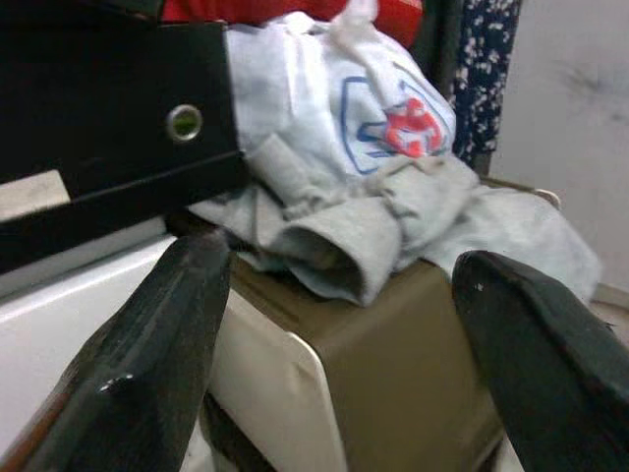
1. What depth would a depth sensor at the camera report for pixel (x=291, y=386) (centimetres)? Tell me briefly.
Its depth is about 27.7 cm.
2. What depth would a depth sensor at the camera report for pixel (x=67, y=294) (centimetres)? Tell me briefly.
Its depth is about 28.1 cm.
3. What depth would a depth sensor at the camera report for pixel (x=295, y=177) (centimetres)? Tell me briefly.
Its depth is about 31.9 cm.
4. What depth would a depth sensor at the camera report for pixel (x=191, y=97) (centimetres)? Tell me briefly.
Its depth is about 27.5 cm.
